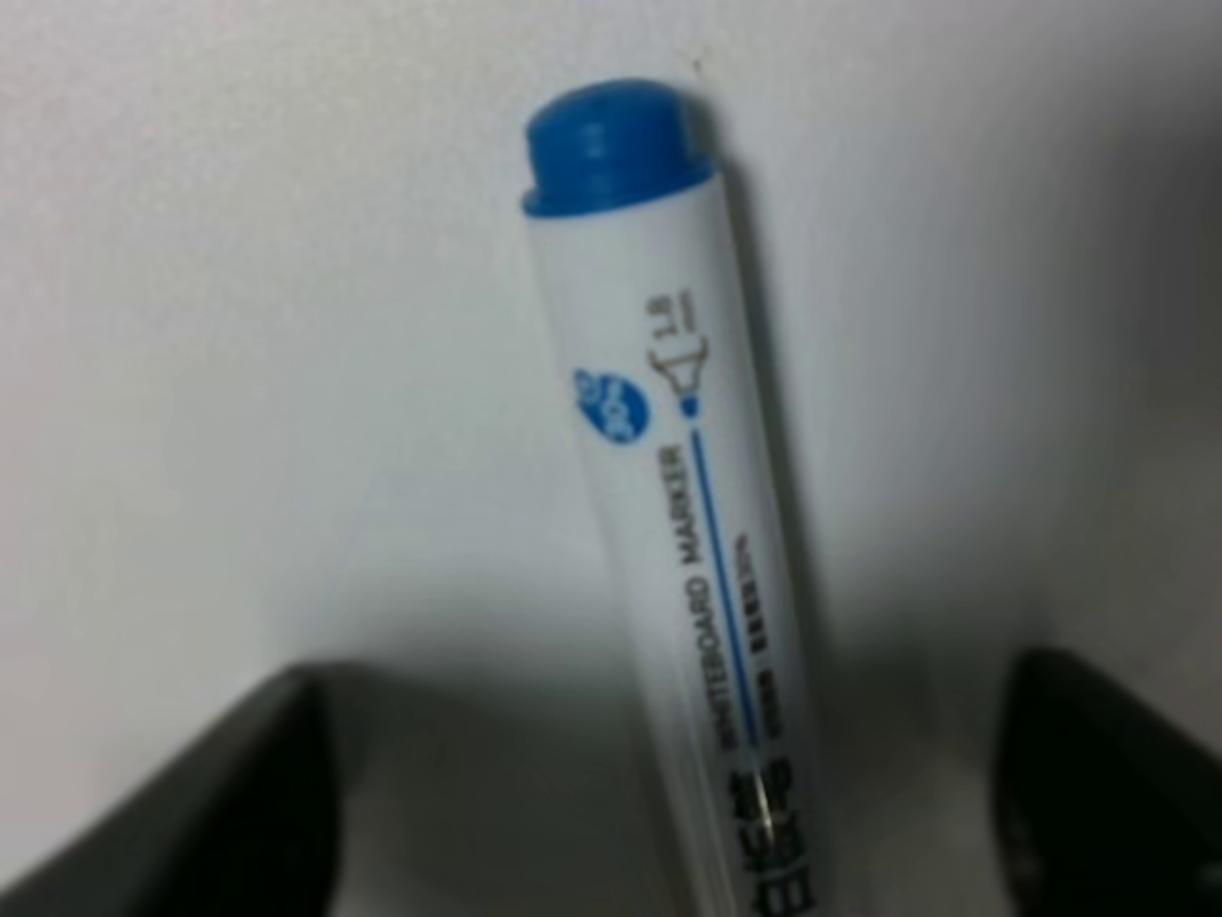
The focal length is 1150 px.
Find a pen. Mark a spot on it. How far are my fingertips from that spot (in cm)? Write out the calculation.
Where the fingertips would meet: at (652, 747), depth ≈ 12.4 cm
Pen: at (697, 518), depth ≈ 9.3 cm
Ahead = object depth - fingertip depth = 9.3 - 12.4 = -3.1 cm
Right of the fingertips ≈ 0.3 cm
Down from the fingertips ≈ -2.6 cm
Distance = √(ahead² + right² + down²) = √((-3.1)² + 0.3² + (-2.6)²) = 4.1 cm
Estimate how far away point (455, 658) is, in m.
0.12
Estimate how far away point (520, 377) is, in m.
0.10
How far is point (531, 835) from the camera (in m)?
0.12
